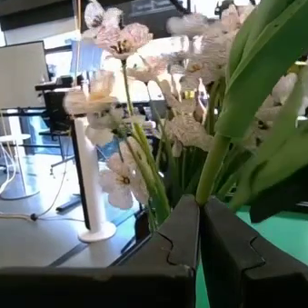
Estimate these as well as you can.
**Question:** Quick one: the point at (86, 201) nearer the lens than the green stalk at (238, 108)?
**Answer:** No

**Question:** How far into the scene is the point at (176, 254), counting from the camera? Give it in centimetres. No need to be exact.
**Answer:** 6

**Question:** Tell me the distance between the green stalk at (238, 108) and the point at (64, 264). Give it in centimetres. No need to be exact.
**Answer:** 221

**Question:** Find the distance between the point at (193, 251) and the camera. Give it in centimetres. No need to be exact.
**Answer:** 6

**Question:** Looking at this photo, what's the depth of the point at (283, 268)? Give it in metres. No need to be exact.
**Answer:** 0.06

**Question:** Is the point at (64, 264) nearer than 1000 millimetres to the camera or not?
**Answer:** No

